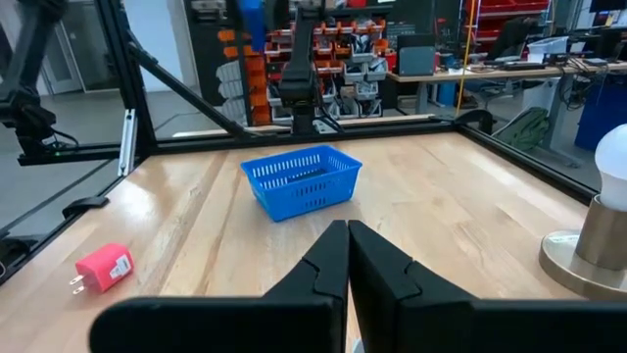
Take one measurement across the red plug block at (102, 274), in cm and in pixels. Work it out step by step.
Physical size ≈ 4.1 cm
Endpoints: (90, 254), (110, 287)
Size in the image = √((110 − 90)² + (287 − 254)²) = 39 px
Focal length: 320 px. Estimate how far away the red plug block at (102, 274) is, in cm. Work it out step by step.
Distance from the camera = focal length × physical size / size in the image = 320 × 4.1 / 39 = 33.6 cm
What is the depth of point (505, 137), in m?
2.610
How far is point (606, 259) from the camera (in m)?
0.291
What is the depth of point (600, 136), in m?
2.509
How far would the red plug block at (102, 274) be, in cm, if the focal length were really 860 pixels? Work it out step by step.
Distance from the camera = focal length × physical size / size in the image = 860 × 4.1 / 39 = 90.4 cm
